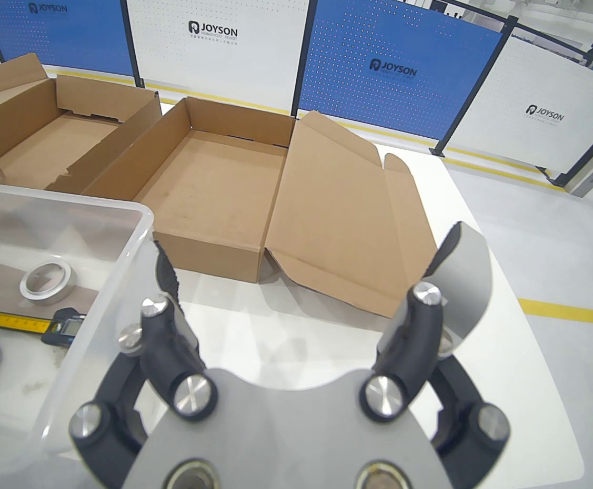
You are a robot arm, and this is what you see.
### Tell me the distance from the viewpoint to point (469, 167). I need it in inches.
88.4 inches.

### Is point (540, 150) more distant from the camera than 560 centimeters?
no

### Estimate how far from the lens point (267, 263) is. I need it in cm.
31.3 centimeters or so.

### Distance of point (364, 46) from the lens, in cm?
182.1 centimeters, roughly.

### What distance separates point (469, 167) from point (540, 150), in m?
It's about 0.782 meters.

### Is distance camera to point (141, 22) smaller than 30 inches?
no

